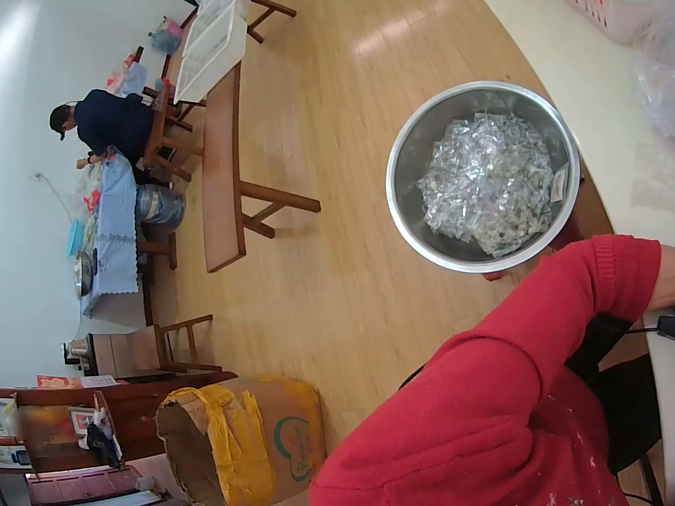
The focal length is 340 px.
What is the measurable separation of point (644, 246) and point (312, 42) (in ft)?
7.380

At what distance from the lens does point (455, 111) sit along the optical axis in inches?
25.66

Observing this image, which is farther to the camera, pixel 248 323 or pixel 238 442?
pixel 248 323

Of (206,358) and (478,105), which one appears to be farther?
(206,358)

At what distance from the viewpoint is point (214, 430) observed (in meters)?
1.017

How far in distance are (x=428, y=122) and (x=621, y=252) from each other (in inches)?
21.81

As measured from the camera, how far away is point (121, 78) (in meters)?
2.266

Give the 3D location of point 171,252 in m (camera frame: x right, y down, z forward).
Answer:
(-1.444, 0.000, 2.627)

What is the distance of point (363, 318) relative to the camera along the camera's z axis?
1385 mm

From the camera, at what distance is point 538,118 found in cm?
54.6

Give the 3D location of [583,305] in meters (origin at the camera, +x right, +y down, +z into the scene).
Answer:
(0.192, 0.043, 0.211)

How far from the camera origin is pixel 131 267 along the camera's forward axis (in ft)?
6.591

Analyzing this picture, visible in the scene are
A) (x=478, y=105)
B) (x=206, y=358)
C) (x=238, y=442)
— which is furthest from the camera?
(x=206, y=358)

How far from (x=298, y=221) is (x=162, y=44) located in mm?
4391

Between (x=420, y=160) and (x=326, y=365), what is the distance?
110.5 centimetres

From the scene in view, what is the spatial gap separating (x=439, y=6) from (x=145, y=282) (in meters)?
3.111

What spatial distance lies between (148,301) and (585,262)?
10.780 ft

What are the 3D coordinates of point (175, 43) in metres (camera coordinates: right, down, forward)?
(-2.788, -3.237, 4.135)

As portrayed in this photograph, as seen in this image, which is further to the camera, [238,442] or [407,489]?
[238,442]

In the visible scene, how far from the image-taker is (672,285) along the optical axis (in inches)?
6.79

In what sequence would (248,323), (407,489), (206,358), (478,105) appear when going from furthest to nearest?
1. (206,358)
2. (248,323)
3. (478,105)
4. (407,489)

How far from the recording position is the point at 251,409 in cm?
114.8

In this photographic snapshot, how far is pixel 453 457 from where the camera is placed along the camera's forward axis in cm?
13.9
